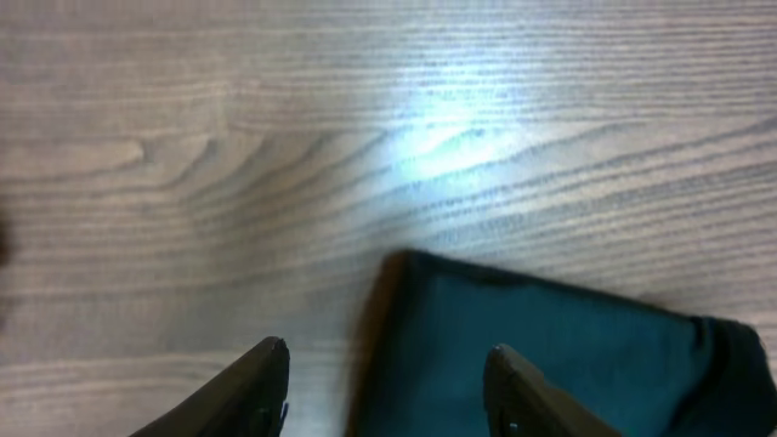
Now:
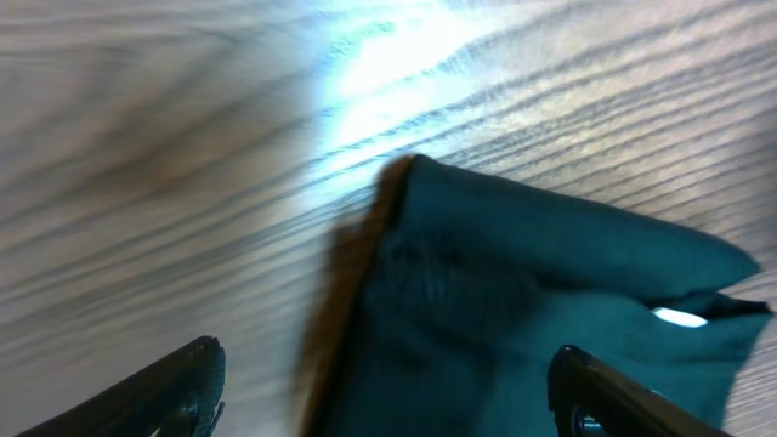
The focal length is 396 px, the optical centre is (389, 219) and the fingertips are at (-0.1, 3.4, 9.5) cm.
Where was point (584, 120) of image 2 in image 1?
[613, 203]
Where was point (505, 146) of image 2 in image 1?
[552, 214]
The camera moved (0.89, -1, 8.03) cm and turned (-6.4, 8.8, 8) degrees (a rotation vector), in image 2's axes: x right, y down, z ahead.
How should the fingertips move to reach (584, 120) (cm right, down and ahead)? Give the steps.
In image 1: (613, 203)
Lens distortion: small
Corrected for the turn = (613, 203) rotated by (6.4, -8.8, -8) degrees = (534, 136)
Disparity in x = 534 − 584 = -50 px
Pixels from centre = 534 − 389 = 145 px
Depth = (focal length × move right − pixels from centre × move ahead) / disparity = (396 × 0.89 − 145 × 8.03) / (-50) = (352.44 − 1164.35) / (-50) = -811.91 / (-50) = 16.2 cm
Right of the camera = (x − centre x) × depth / focal length = (584 − 389) × 16.2 / 396 = 8.0 cm
Down from the camera = (y − centre y) × depth / focal length = (120 − 219) × 16.2 / 396 = -4.0 cm
Offset = (right, down, depth) − fingertips = (8.0, -4.0, 16.2) − (-0.1, 3.4, 9.5) = (8.1, -7.4, 6.7) cm
If I closed now, would that point be between the fingertips? no
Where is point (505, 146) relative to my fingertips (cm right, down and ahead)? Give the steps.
In image 1: (552, 214)
Lens distortion: small
Corrected for the turn = (552, 214) rotated by (6.4, -8.8, -8) degrees = (481, 153)
Disparity in x = 481 − 505 = -24 px
Pixels from centre = 481 − 389 = 92 px
Depth = (focal length × move right − pixels from centre × move ahead) / disparity = (396 × 0.89 − 92 × 8.03) / (-24) = (352.44 − 738.76) / (-24) = -386.32 / (-24) = 16.1 cm
Right of the camera = (x − centre x) × depth / focal length = (505 − 389) × 16.1 / 396 = 4.7 cm
Down from the camera = (y − centre y) × depth / focal length = (146 − 219) × 16.1 / 396 = -3.0 cm
Offset = (right, down, depth) − fingertips = (4.7, -3.0, 16.1) − (-0.1, 3.4, 9.5) = (4.8, -6.4, 6.6) cm
If I closed now, would that point be between the fingertips? no
